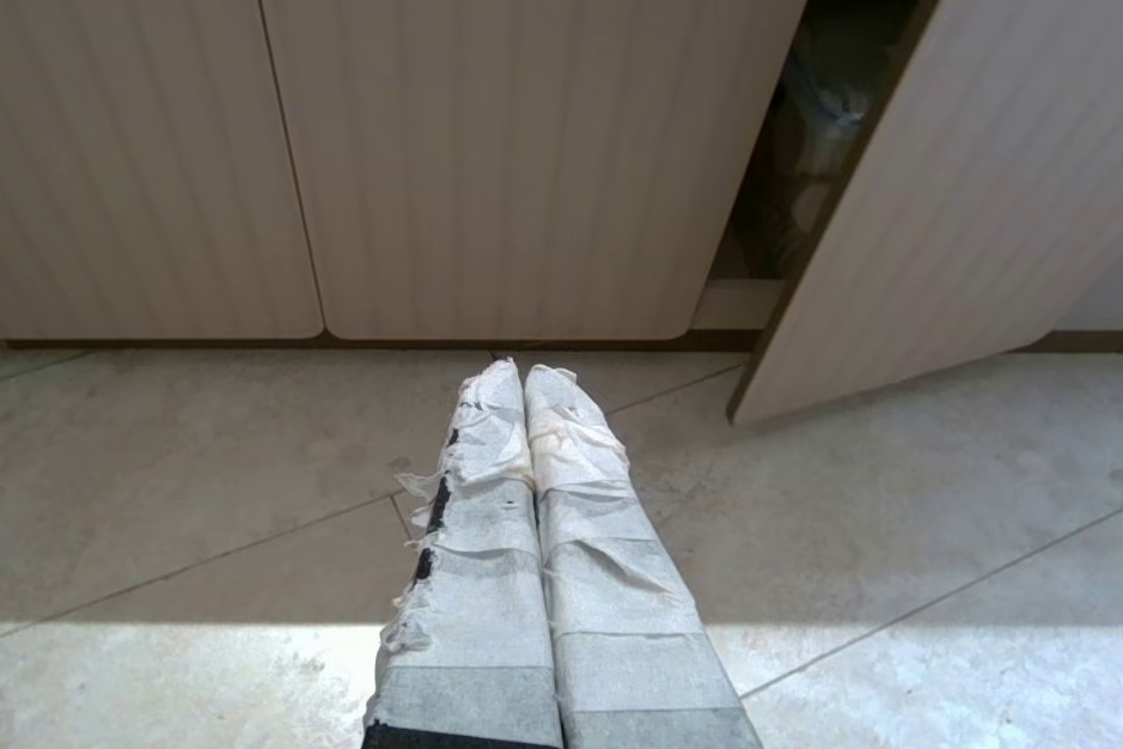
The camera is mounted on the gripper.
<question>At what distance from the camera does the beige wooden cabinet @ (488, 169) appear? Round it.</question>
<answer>74 centimetres</answer>
